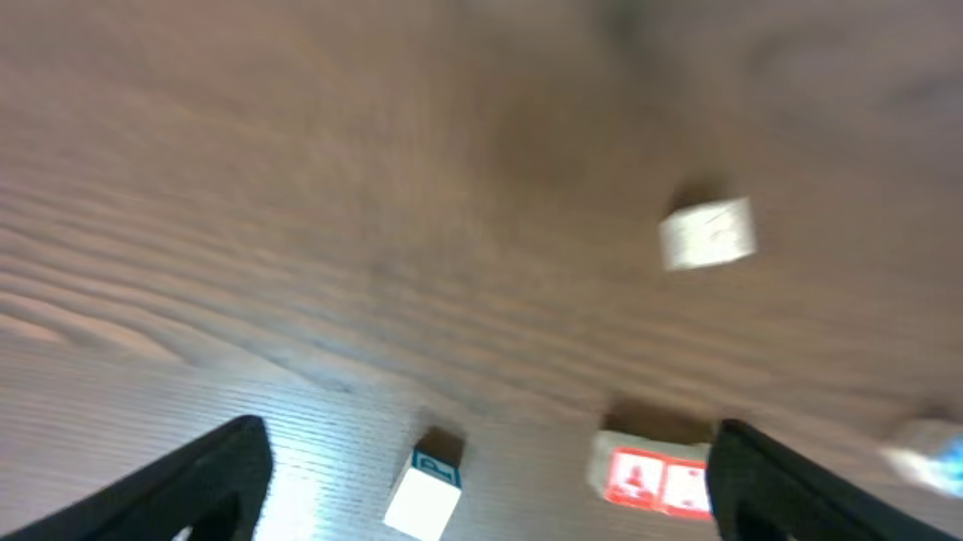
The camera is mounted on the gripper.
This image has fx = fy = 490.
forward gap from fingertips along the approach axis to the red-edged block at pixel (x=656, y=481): 11.6 cm
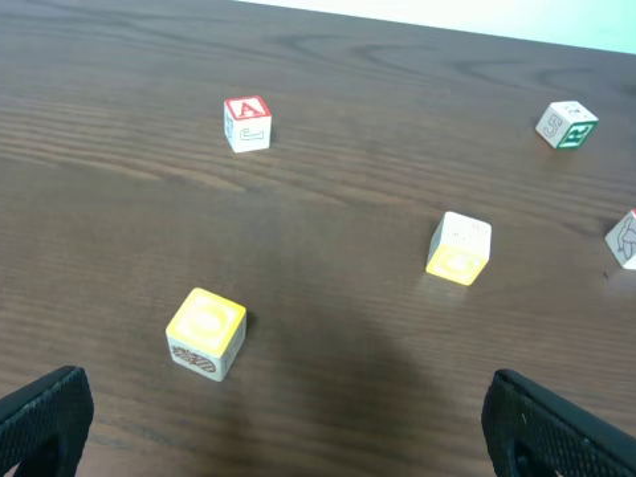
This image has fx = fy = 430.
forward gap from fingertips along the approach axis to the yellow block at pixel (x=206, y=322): 9.8 cm
